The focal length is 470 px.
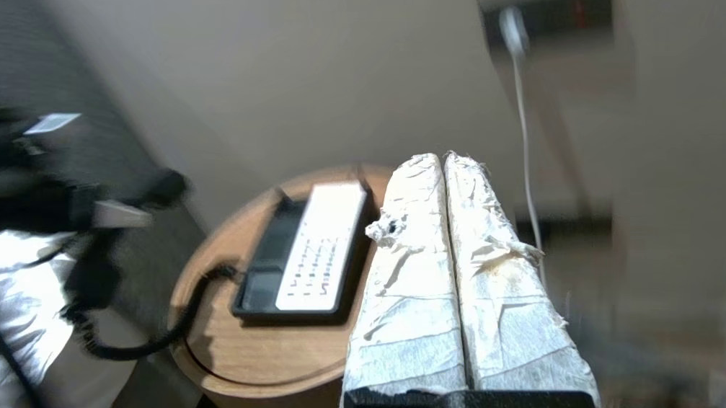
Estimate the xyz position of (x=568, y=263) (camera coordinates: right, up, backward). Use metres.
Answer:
(0.422, -0.123, -0.924)

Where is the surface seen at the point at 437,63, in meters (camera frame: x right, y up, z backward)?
(0.116, 0.219, -0.712)

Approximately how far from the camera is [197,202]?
1103 millimetres

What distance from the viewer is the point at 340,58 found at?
75.5cm

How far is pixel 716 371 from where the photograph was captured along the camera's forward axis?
0.890 m

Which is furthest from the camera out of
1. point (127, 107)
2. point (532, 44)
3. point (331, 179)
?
point (127, 107)

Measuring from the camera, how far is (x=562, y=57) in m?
0.650

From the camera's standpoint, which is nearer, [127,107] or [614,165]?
[614,165]

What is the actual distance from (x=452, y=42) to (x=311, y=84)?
0.837 ft

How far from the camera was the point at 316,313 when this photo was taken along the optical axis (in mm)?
544

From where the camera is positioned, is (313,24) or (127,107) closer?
(313,24)

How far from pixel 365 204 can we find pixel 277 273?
15.6cm

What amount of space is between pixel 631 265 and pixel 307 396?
0.712 metres

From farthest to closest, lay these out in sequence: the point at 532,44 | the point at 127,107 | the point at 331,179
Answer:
the point at 127,107 → the point at 331,179 → the point at 532,44

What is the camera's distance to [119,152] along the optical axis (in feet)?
3.173

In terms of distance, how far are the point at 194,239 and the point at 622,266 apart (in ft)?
3.089

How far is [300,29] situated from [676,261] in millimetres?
805

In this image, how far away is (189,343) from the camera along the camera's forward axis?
2.020 feet

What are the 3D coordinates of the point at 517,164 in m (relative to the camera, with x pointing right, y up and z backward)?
(0.269, 0.068, -0.794)

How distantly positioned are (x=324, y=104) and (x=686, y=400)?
90.7cm

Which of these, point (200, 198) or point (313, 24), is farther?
point (200, 198)

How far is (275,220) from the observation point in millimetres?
701

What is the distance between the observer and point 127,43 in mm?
852
